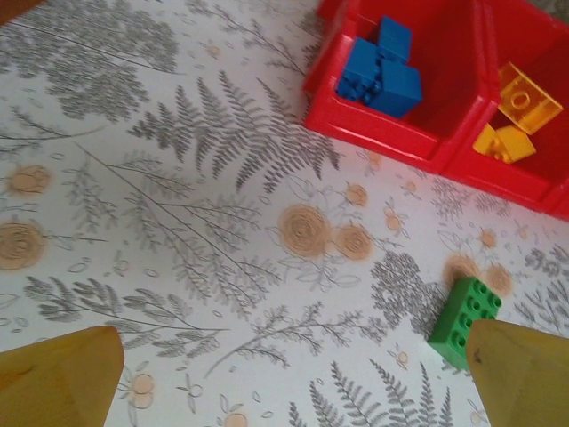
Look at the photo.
**Reading the photo row by row from the bottom, which of the blue lego at (394, 42) or the green lego at (471, 302) would you reach first?
a) the blue lego
b) the green lego**
b

**Treated as a south-up map, would the green lego at (471, 302) lie to the south of the blue lego at (394, 42)?
a) no
b) yes**
a

